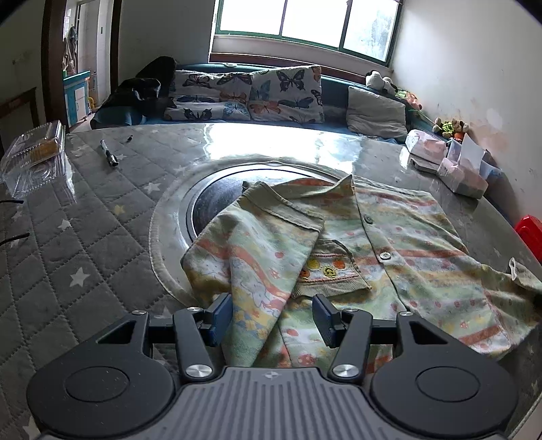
What's the distance to the round metal hotplate located at (217, 200) from the camera position?
approximately 31.1 centimeters
Compare the depth of the quilted star-print table cover located at (85, 237) and the pen located at (108, 154). Which is farther?
the pen
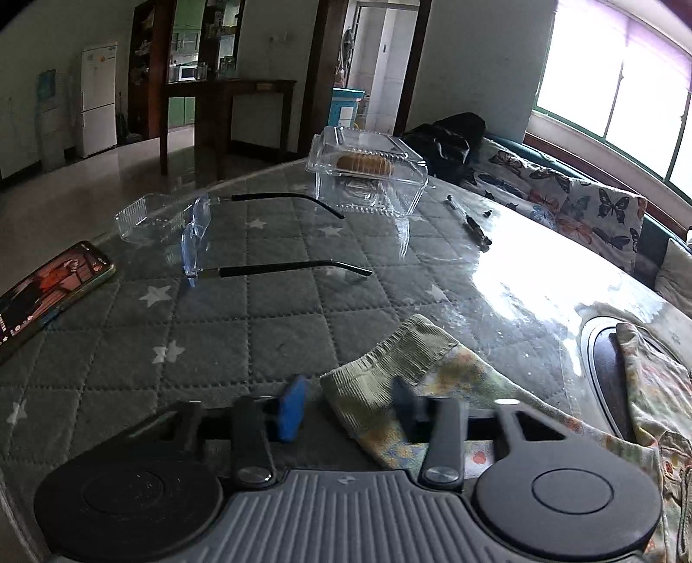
What's the distance to the pen located at (472, 221) from the camera position?
approximately 39.0 centimeters
Compare the depth of pixel (196, 270) and pixel (203, 418). Which is farther?
pixel (196, 270)
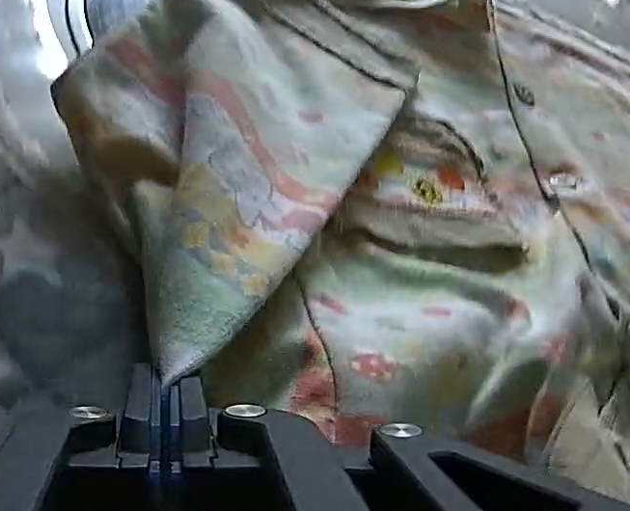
What's the distance to pixel (443, 334) from the camera position?
approximately 20.4 centimeters
Compare the depth of pixel (520, 500) and pixel (268, 104). Which is farther?
pixel (268, 104)
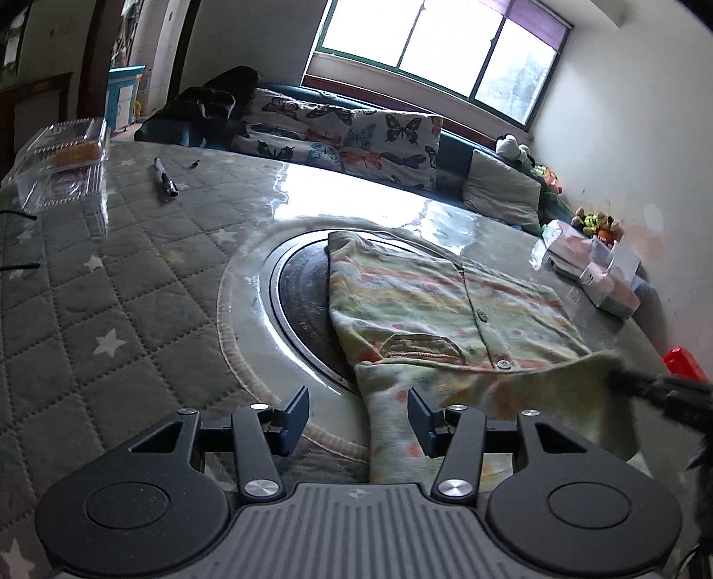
What's the distance to the patterned shirt located at (428, 307) from the camera position?
approximately 31.5 centimeters
Compare the depth of the quilted bench located at (112, 312) and pixel (397, 148). Which is farther?
pixel (397, 148)
